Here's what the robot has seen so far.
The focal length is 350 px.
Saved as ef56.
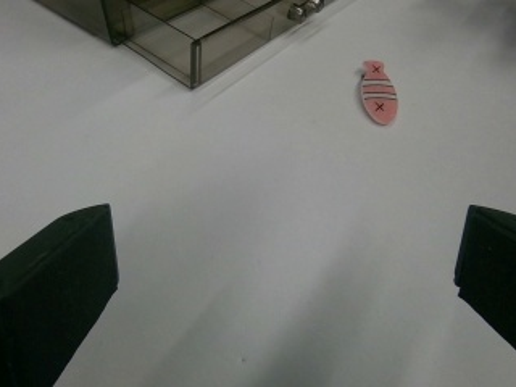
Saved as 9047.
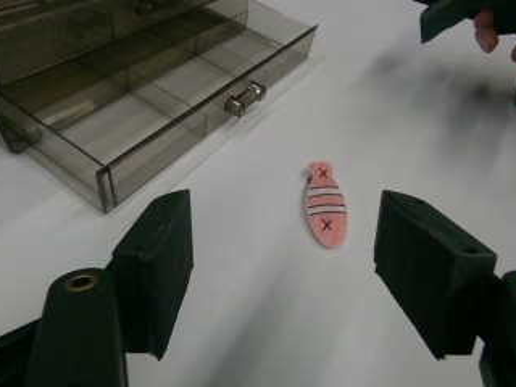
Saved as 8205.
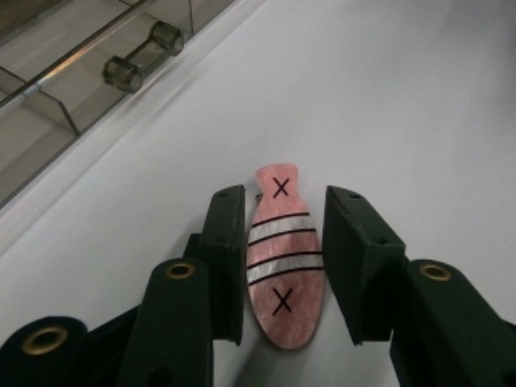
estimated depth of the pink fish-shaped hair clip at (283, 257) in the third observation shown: 10.6 centimeters
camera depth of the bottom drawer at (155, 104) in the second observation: 23.4 centimeters
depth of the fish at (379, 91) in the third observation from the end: 22.2 centimeters
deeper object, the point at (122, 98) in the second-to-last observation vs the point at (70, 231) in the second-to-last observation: the point at (122, 98) in the second-to-last observation
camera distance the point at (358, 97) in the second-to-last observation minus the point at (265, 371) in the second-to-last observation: 14.2 centimeters
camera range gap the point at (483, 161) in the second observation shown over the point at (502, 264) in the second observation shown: 5.9 centimeters
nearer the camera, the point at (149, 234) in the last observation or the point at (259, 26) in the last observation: the point at (149, 234) in the last observation
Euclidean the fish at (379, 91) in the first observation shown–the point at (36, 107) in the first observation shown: 20.3 centimeters
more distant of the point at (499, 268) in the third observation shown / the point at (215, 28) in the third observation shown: the point at (215, 28) in the third observation shown
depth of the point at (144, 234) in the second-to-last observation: 7.5 centimeters
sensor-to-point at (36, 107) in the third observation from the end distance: 19.1 centimeters
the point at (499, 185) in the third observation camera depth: 13.0 centimeters
